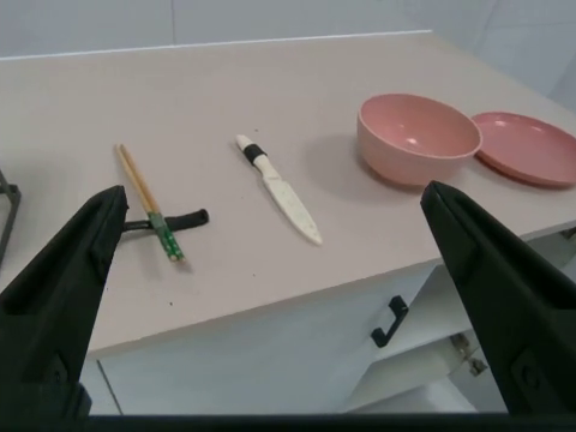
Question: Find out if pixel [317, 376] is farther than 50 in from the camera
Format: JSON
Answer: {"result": false}

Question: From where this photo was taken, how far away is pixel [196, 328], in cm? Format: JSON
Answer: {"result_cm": 33.0}

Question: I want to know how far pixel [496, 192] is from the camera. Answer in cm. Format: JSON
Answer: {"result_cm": 53.4}

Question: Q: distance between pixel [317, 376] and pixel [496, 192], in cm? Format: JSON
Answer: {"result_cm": 35.7}

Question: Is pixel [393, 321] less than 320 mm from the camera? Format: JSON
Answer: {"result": false}

